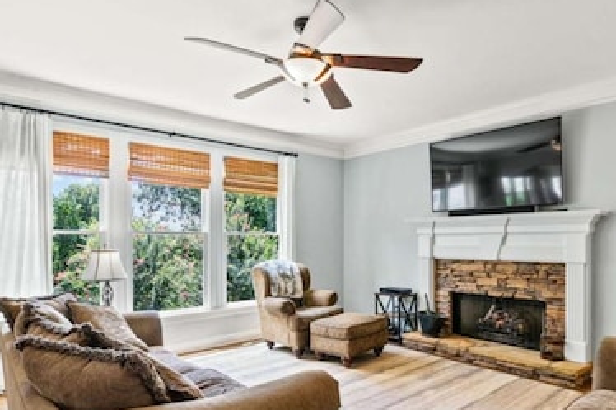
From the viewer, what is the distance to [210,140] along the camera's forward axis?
499 centimetres

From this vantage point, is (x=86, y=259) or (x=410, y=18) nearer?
(x=410, y=18)

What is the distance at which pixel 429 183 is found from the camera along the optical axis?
509 cm

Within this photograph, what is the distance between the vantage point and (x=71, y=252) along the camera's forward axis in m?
4.10

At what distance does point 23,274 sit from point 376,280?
12.8ft

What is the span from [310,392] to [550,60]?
10.2ft

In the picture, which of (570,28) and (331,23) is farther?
(570,28)

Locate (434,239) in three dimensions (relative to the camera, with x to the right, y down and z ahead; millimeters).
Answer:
(1493, 431, 4839)

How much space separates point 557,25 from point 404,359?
316 cm

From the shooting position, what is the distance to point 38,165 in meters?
3.84

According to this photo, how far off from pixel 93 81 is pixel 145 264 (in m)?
1.81

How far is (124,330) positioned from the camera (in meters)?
2.66

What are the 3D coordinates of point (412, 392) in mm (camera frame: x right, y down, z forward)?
(854, 1536, 3216)

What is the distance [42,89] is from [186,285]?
2.30 meters

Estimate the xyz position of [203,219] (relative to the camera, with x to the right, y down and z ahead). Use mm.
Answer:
(-1205, 206, 4970)

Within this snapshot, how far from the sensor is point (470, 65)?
335 cm

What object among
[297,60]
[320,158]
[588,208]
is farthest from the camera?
[320,158]

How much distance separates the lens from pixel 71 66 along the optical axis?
140 inches

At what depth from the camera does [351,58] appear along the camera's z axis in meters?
2.51

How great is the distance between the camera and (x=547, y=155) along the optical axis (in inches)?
153

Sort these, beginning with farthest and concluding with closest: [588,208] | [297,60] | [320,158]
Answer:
[320,158] > [588,208] > [297,60]

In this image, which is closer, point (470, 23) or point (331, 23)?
point (331, 23)

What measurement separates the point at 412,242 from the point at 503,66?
242 centimetres
